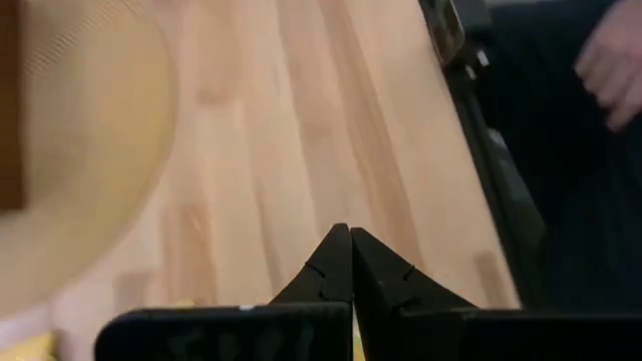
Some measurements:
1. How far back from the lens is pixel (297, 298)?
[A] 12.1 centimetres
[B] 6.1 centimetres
B
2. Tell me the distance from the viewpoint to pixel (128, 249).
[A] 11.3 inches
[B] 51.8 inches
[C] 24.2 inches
A
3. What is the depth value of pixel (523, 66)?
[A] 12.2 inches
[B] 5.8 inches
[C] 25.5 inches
A
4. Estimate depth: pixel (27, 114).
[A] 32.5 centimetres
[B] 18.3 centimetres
A
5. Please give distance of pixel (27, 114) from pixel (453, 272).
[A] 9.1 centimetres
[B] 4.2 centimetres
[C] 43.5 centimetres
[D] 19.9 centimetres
C
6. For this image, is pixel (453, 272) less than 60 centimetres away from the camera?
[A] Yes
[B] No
A
